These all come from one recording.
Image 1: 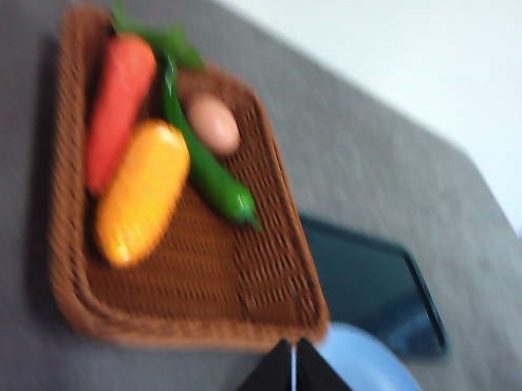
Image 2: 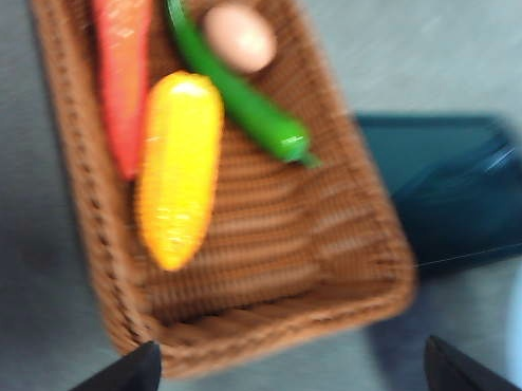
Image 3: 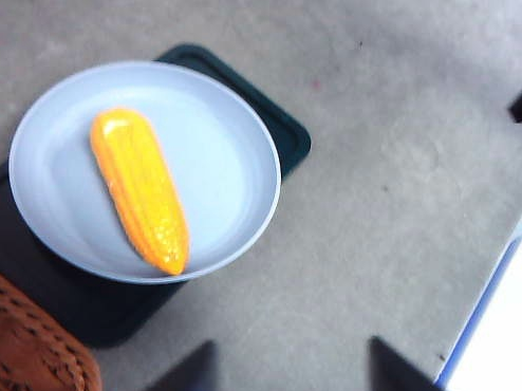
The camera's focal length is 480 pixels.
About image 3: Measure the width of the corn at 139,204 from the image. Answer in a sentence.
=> Side to side, the width of the corn at 139,204 is about 47mm.
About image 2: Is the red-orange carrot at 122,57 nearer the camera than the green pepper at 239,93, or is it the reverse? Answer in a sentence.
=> Between the green pepper at 239,93 and the red-orange carrot at 122,57, the nearer to the camera turns out to be the red-orange carrot.
